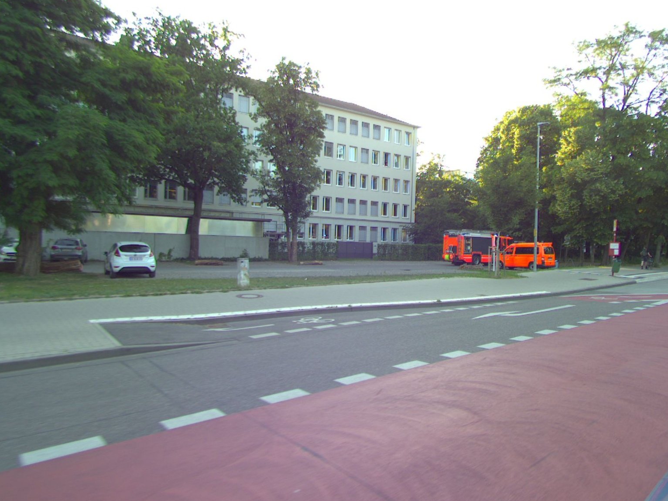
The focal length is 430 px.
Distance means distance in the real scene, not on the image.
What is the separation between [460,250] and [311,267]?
52.1 ft

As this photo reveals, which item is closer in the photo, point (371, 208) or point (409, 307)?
point (409, 307)

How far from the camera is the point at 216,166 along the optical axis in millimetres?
31391

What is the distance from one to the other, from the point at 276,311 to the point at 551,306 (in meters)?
7.67

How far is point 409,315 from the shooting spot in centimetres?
1021

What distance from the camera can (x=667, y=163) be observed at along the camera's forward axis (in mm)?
36481

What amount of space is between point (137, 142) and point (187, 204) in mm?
27992

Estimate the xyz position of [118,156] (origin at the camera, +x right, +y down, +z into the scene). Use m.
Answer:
(-8.82, -3.73, 17.89)

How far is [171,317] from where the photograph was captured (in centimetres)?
896

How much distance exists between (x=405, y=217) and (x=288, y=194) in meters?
26.2

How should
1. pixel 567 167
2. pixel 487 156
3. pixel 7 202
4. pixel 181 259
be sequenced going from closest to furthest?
pixel 7 202
pixel 487 156
pixel 181 259
pixel 567 167

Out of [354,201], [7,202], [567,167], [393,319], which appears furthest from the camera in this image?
[354,201]

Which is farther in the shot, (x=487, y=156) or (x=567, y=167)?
(x=567, y=167)

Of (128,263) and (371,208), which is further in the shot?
(371,208)

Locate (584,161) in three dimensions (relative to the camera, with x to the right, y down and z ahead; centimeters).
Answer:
(2156, -735, 3669)

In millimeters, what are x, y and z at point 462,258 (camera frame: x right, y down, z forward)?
(11564, 699, 38612)

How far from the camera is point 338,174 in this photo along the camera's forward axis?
53230 mm

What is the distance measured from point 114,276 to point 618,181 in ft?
123

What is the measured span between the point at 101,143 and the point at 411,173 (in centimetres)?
4650

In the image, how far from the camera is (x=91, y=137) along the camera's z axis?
15.2m

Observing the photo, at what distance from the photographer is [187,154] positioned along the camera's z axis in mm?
29101

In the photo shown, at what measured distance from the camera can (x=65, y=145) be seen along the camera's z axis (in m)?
15.0

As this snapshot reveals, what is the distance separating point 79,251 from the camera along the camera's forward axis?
26490 millimetres
